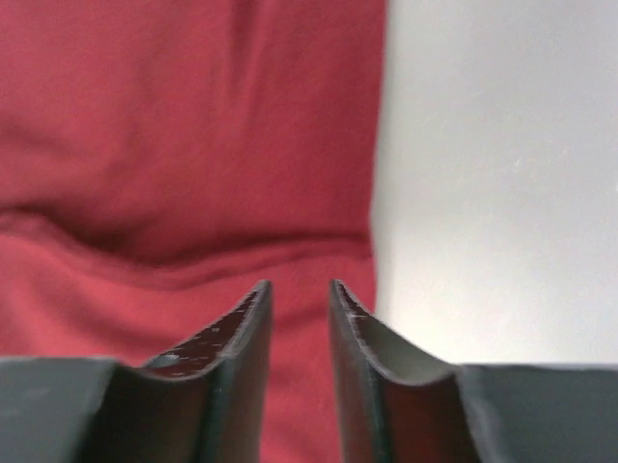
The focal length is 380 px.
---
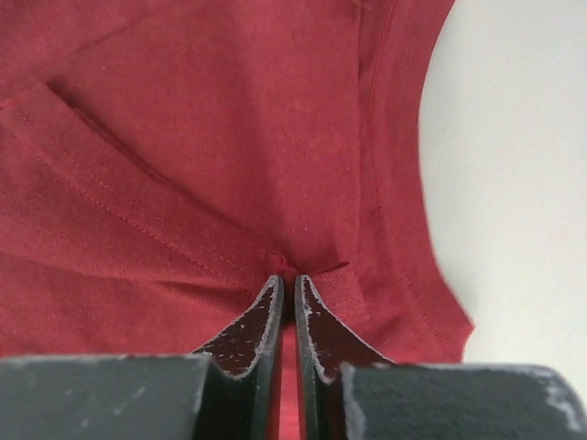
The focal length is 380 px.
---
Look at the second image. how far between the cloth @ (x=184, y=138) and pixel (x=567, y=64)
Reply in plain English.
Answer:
About 180 millimeters apart.
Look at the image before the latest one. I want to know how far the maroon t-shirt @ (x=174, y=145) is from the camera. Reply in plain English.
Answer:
Looks like 176 millimeters.
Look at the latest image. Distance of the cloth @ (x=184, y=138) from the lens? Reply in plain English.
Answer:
I'd say 167 millimeters.
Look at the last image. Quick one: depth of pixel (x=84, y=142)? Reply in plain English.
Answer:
Maybe 163 millimeters.
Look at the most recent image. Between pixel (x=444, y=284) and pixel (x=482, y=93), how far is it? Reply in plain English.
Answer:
Somewhere around 92 millimeters.
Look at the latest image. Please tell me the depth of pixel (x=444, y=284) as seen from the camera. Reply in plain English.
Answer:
It's roughly 186 millimeters from the lens.
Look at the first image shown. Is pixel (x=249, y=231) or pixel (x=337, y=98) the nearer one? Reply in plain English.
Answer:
Pixel (x=337, y=98) sits closer.
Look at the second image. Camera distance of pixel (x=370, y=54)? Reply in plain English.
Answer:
160 millimeters, roughly.
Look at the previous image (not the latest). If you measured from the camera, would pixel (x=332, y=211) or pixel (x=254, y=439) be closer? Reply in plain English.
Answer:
Pixel (x=254, y=439) is nearer the lens.
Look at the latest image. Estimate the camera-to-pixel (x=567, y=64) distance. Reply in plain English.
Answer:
Close to 176 millimeters.
